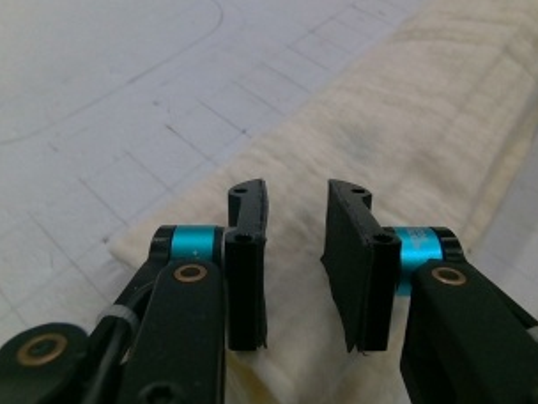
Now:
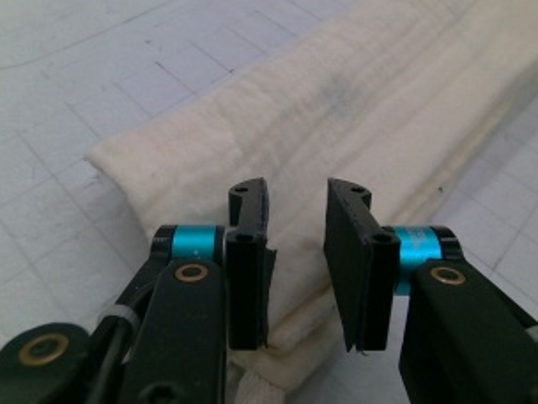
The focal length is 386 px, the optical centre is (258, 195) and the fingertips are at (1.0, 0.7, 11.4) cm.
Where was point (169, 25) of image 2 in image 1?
[175, 83]
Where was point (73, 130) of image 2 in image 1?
[88, 208]
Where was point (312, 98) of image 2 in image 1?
[326, 156]
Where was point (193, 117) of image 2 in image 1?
[209, 192]
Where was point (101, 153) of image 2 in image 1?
[124, 246]
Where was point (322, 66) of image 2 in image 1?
[335, 122]
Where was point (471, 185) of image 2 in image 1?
[496, 242]
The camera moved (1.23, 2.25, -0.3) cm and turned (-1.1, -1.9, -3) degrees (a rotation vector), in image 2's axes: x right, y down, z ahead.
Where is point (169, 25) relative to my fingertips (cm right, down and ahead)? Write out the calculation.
Match in image 1: (175, 83)
Lens distortion: small
Corrected for the turn = (175, 83) rotated by (1.1, 1.9, 3) degrees = (194, 72)
Parallax in y = 72 - 25 = 47 px
Pixels from centre = 72 - 195 = -123 px
Depth = (focal length * move down - pixels from centre * move ahead) / parallax = (386 * 2.25 - (-123) * (-0.3)) / 47 = (868.5 - 36.9) / 47 = 831.6 / 47 = 17.7 cm
Right of the camera = (x - centre x) * depth / focal length = (169 - 258) * 17.7 / 386 = -4.1 cm
Down from the camera = (y - centre y) * depth / focal length = (25 - 195) * 17.7 / 386 = -7.8 cm
From the fingertips = (right, down, depth) - fingertips = (-4.1, -7.8, 17.7) - (1.0, 0.7, 11.4) = (-5.1, -8.5, 6.3) cm
Would the fingertips close on that exact spot? no
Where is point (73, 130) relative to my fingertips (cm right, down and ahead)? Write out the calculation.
Match in image 1: (88, 208)
Lens distortion: small
Corrected for the turn = (88, 208) rotated by (1.1, 1.9, 3) degrees = (103, 192)
Parallax in y = 192 - 130 = 62 px
Pixels from centre = 192 - 195 = -3 px
Depth = (focal length * move down - pixels from centre * move ahead) / parallax = (386 * 2.25 - (-3) * (-0.3)) / 62 = (868.5 - 0.9) / 62 = 867.6 / 62 = 14.0 cm
Right of the camera = (x - centre x) * depth / focal length = (73 - 258) * 14.0 / 386 = -6.7 cm
Down from the camera = (y - centre y) * depth / focal length = (130 - 195) * 14.0 / 386 = -2.4 cm
From the fingertips = (right, down, depth) - fingertips = (-6.7, -2.4, 14.0) - (1.0, 0.7, 11.4) = (-7.7, -3.1, 2.6) cm
Would the fingertips close on that exact spot? no
